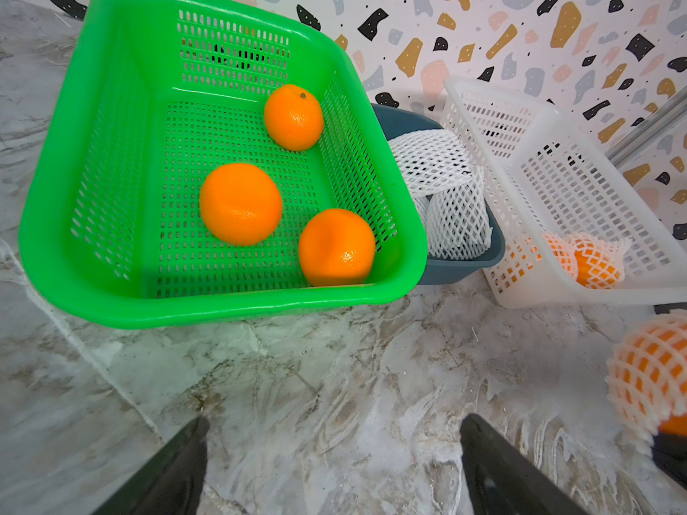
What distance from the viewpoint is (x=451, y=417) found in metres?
0.275

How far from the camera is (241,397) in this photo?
8.84 inches

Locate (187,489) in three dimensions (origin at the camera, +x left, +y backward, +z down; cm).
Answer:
(4.4, -7.8, 6.1)

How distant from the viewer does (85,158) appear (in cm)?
19.7

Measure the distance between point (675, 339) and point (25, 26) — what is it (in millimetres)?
668

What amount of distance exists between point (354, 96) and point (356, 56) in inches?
8.51

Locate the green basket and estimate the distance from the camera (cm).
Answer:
[57, 248], 15.6 cm

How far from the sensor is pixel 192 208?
0.292 meters

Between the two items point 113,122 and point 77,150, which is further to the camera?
point 113,122

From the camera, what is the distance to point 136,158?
278mm

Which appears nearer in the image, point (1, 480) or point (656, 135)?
point (1, 480)

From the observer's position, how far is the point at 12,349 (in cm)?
19.2

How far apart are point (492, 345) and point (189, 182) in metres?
0.375

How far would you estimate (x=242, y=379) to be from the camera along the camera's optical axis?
0.231m

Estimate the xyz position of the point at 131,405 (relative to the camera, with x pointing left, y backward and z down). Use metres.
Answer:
(0.152, -0.199, 0.099)

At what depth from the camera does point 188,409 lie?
8.22 inches

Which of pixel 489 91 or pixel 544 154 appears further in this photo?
pixel 544 154

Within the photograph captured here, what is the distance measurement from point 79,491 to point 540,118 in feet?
2.299
